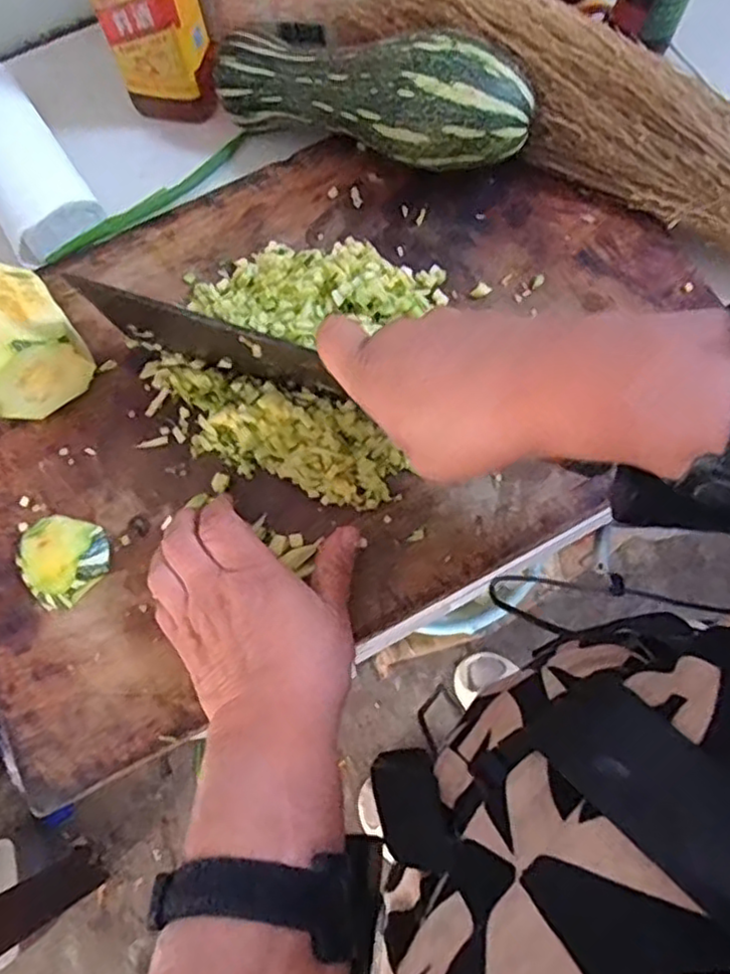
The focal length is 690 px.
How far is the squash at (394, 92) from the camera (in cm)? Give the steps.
Edge pixels: (220, 100), (535, 100)
True size ≈ 20.1 cm
Size in the image = 535 − 220 = 315 px
Depth = focal length × true size / size in the image = 690 × 20.1 / 315 = 44.0 cm
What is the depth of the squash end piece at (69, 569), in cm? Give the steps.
Edge pixels: (59, 514), (59, 609)
True size ≈ 5.3 cm
Size in the image = 609 − 514 = 95 px
Depth = focal length × true size / size in the image = 690 × 5.3 / 95 = 38.5 cm
